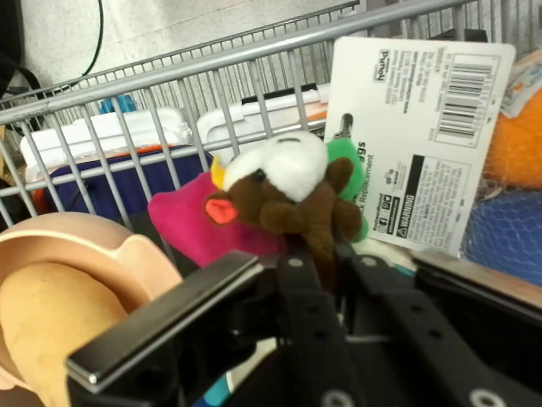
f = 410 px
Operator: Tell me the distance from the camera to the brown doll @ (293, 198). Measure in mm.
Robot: 167 mm
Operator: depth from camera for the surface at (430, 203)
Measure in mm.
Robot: 209 mm
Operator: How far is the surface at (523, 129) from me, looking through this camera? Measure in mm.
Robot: 176 mm
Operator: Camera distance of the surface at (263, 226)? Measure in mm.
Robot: 163 mm
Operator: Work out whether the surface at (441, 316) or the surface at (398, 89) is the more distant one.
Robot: the surface at (398, 89)
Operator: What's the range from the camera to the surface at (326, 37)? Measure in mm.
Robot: 214 mm
